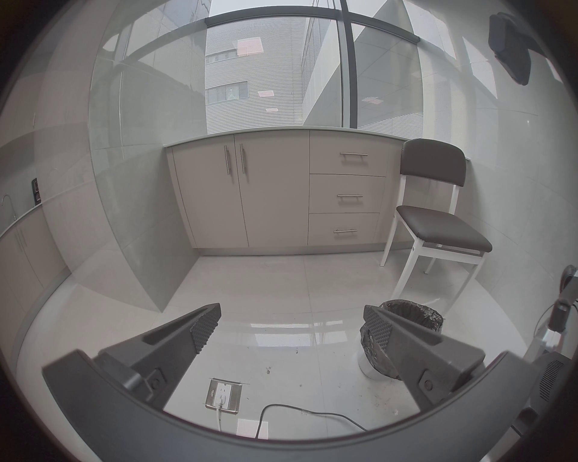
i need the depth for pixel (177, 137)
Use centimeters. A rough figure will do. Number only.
74
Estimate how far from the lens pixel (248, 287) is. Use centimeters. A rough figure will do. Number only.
82
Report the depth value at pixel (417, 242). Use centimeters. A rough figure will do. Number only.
46
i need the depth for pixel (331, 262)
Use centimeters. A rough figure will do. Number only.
100
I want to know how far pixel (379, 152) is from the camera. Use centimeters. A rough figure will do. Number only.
71
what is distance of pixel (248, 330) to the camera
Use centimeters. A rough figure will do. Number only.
60
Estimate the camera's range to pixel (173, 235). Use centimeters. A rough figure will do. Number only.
78
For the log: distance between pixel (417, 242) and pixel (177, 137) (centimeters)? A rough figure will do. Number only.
133
